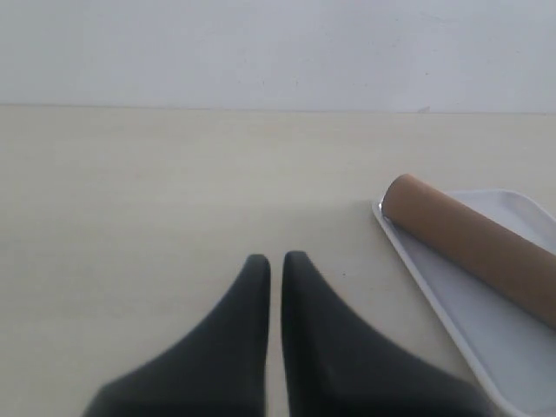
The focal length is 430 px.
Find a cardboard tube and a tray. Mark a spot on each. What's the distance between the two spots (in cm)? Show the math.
Cardboard tube: pixel (518, 268), depth ≈ 34.7 cm
Tray: pixel (508, 347), depth ≈ 32.8 cm
Gap across the image ≈ 5.9 cm
Depth gap = 34.7 - 32.8 = 1.9 cm
Total distance = √(gap across the image² + depth gap²) = √(5.9² + 1.9²) = 6.2 cm
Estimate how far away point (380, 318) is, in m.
0.342
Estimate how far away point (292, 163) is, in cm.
54.6
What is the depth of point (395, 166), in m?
0.561
